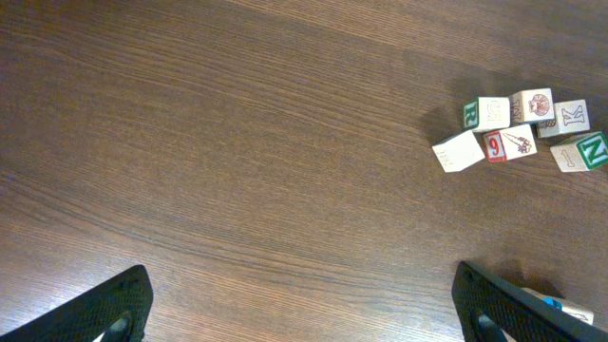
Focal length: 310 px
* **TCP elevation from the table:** 9 in
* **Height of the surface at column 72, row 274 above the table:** 0 in
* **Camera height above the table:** 13 in
